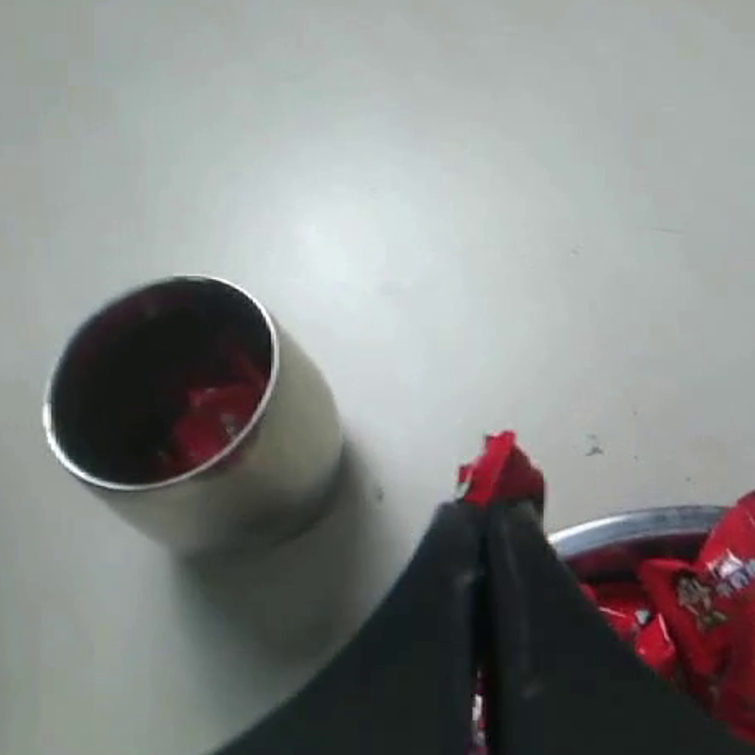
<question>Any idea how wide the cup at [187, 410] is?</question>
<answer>It's about 65 mm across.</answer>
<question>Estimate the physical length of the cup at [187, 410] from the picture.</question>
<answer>around 96 mm</answer>
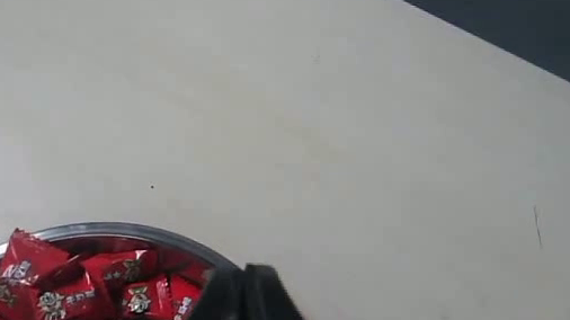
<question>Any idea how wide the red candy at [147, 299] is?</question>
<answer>It's about 19 mm across.</answer>
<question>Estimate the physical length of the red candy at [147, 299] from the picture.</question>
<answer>around 27 mm</answer>
